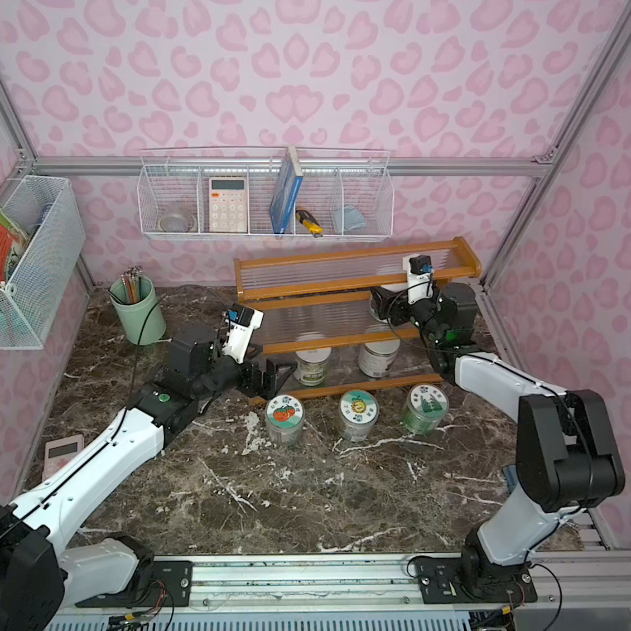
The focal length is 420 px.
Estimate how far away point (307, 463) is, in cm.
89.1
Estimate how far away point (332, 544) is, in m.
0.79
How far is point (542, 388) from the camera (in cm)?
54.2
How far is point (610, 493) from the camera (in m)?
0.48
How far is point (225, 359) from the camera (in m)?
0.68
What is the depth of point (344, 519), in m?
0.82
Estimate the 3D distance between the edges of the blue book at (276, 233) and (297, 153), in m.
0.18
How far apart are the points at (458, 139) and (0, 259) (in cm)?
100.0
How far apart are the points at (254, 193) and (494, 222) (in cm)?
65.2
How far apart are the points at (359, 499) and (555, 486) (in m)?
0.44
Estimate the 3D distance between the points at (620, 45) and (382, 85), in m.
0.42
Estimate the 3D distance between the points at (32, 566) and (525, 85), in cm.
113.8
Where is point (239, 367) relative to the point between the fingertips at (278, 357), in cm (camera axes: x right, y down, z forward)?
-6.7, 0.9, -8.5
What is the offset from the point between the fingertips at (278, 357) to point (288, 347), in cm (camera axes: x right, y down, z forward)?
2.4, -1.0, 11.8
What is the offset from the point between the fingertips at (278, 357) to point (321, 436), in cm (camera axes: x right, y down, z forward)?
9.9, 19.2, 16.6
